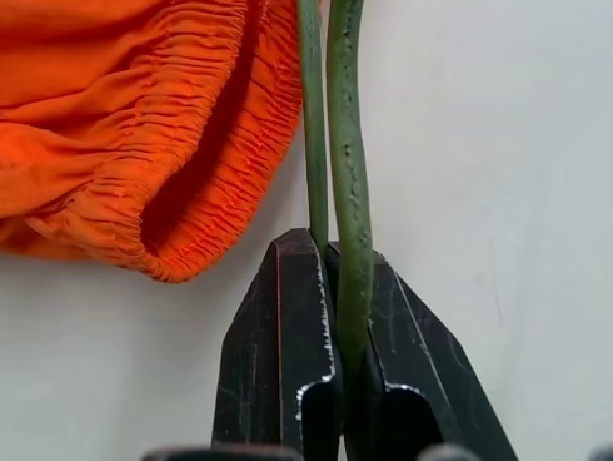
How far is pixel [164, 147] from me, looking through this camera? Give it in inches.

4.2 in.

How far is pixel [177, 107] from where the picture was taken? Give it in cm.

11.0 cm.

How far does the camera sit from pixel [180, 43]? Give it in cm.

11.4 cm.

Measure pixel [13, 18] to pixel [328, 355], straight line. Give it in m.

0.115 m.

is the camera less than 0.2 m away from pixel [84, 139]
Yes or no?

Yes.

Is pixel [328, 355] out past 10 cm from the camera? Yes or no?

No.

